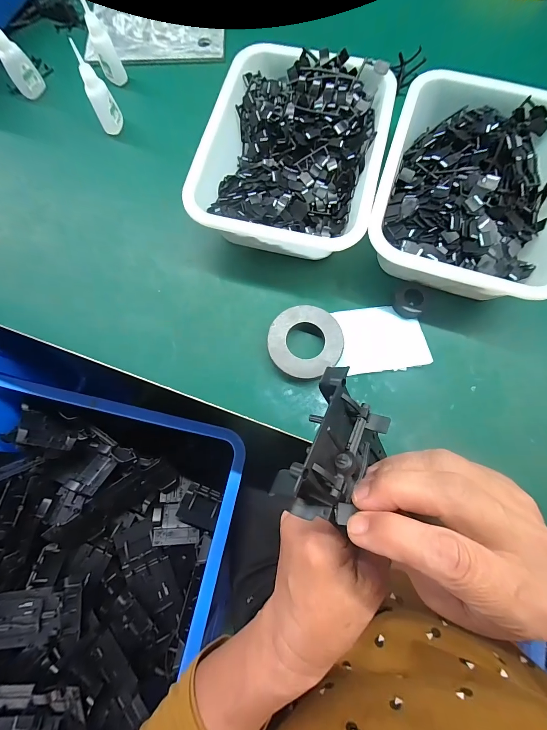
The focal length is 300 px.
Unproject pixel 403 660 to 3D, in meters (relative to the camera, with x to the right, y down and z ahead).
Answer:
(0.111, 0.253, 0.256)

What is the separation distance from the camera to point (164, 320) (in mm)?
330

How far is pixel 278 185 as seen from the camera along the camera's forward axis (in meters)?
0.337

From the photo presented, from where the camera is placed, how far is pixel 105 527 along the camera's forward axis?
499 millimetres

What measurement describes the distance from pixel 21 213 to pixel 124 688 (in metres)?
0.665

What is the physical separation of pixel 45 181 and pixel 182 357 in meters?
0.313

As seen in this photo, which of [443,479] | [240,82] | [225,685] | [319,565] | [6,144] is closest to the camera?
[443,479]

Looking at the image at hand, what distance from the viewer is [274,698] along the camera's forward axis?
7.06 inches

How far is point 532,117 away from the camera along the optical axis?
33.6 cm

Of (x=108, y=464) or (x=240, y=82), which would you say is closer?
(x=240, y=82)

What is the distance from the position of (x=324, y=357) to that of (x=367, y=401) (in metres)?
0.063

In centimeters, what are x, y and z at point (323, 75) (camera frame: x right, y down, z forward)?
(5.5, -32.3, 33.3)

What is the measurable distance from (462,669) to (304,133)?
0.530m

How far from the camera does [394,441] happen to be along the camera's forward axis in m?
0.293

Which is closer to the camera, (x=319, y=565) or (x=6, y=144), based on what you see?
(x=319, y=565)

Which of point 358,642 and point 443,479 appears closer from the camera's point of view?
point 443,479

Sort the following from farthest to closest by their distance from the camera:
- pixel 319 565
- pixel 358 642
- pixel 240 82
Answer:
pixel 240 82, pixel 358 642, pixel 319 565

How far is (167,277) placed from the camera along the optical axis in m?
0.344

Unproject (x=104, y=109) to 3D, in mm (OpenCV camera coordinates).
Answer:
(-211, -318, 371)

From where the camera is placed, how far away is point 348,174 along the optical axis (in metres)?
0.342

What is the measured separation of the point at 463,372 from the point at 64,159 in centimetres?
56.6

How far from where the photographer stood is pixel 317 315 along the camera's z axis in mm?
312

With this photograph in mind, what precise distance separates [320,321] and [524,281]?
20.8 cm
